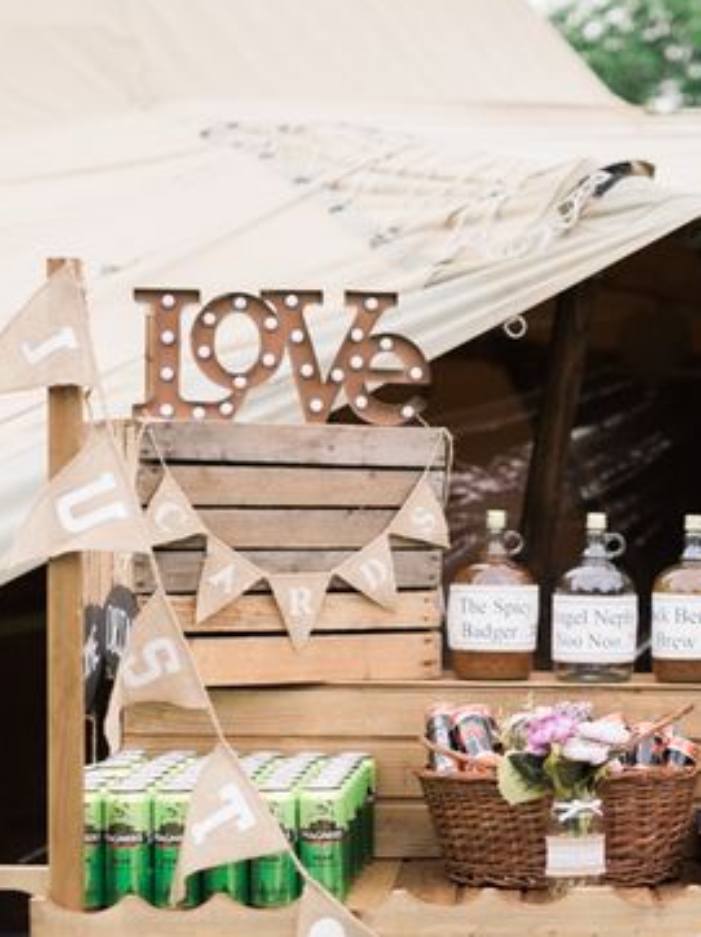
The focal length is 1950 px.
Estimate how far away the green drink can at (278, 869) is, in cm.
253.9
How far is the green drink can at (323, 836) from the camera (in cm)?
252.9
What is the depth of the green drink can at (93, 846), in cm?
254.5
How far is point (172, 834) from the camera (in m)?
2.54
